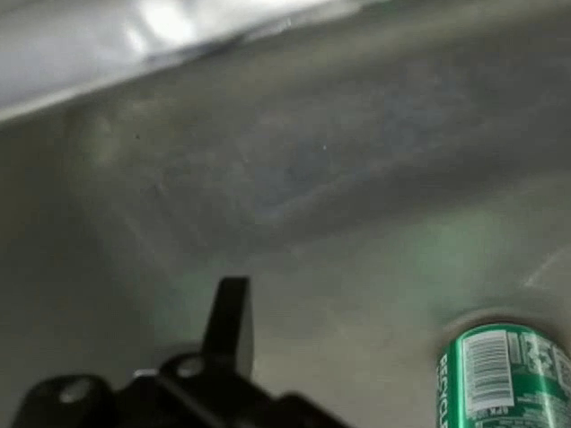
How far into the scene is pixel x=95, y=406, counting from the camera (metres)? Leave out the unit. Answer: 0.104
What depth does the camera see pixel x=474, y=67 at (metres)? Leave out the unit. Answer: 0.200
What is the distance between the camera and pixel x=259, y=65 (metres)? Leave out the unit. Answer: 0.213
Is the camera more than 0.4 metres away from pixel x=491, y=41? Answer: no
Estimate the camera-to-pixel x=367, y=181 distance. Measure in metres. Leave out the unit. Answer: 0.228
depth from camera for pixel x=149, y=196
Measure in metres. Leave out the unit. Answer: 0.238
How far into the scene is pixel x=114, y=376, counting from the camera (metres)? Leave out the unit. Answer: 0.240
